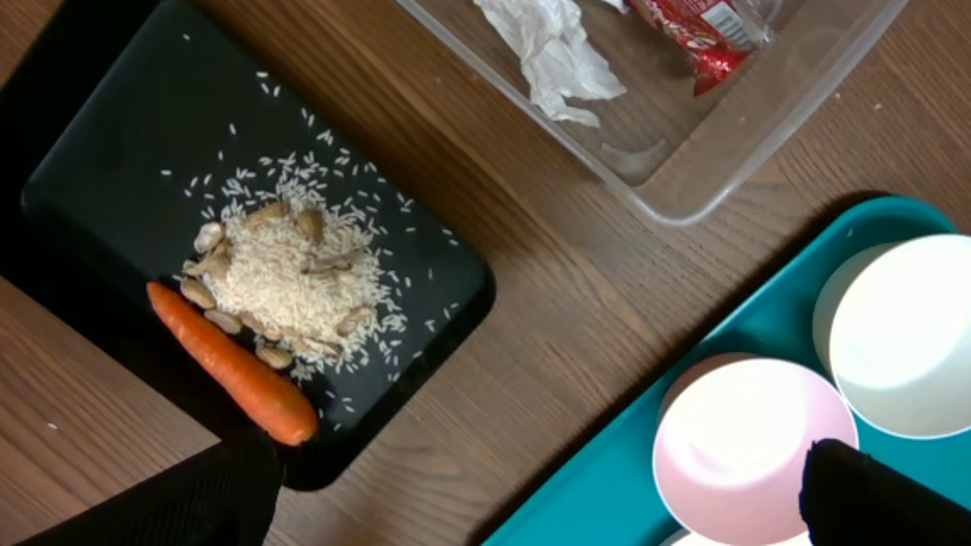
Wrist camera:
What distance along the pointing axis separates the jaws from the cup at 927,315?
21.9 cm from the fingertips.
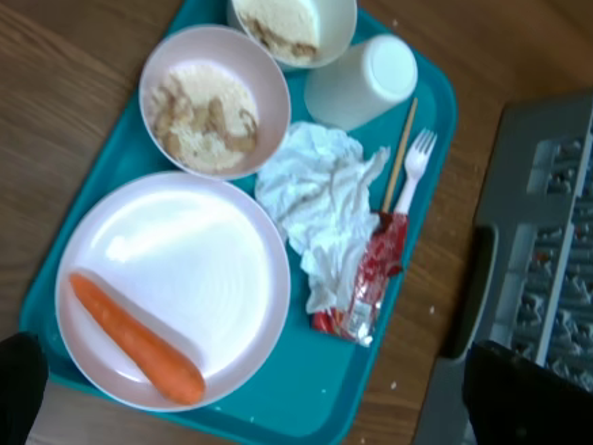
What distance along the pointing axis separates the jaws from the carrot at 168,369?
16.8 cm from the fingertips.
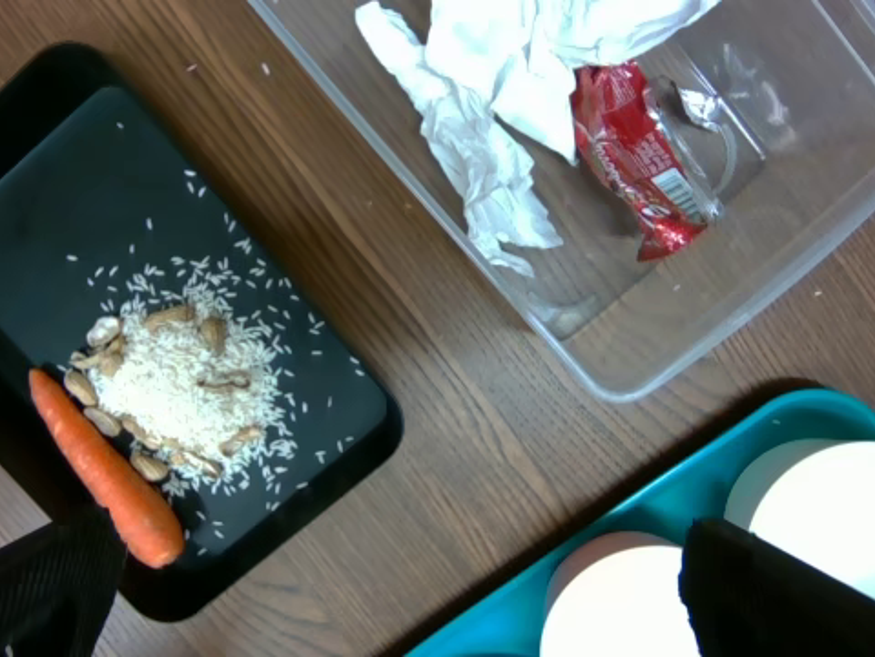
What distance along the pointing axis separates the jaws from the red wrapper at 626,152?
25.4 cm from the fingertips.
